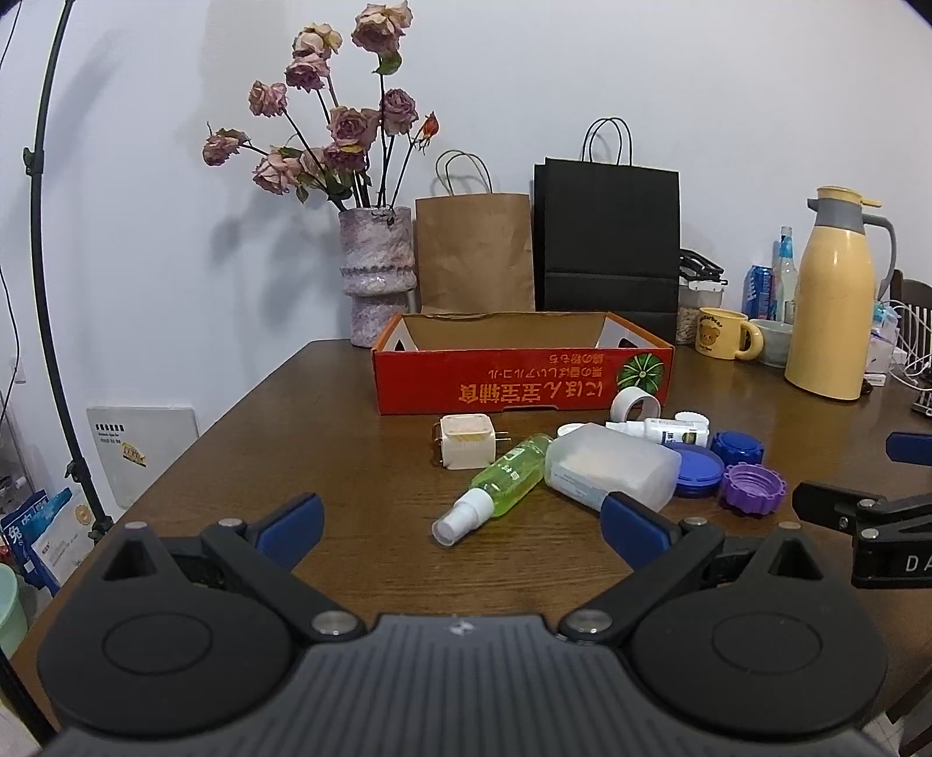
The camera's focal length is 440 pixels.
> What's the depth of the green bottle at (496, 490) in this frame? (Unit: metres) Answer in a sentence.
Relative to the camera, the green bottle at (496, 490) sits at a depth of 0.278 m.
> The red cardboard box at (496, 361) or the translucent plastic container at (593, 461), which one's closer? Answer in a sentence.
Checking the translucent plastic container at (593, 461) against the red cardboard box at (496, 361), the one with less depth is the translucent plastic container.
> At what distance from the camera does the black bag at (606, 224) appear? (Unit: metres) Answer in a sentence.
In camera coordinates, the black bag at (606, 224) has a depth of 0.676 m.
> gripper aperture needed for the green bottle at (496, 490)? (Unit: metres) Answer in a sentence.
The green bottle at (496, 490) is approximately 0.032 m in width.
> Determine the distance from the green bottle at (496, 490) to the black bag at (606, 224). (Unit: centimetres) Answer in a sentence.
The straight-line distance between the green bottle at (496, 490) and the black bag at (606, 224) is 57.1 cm.
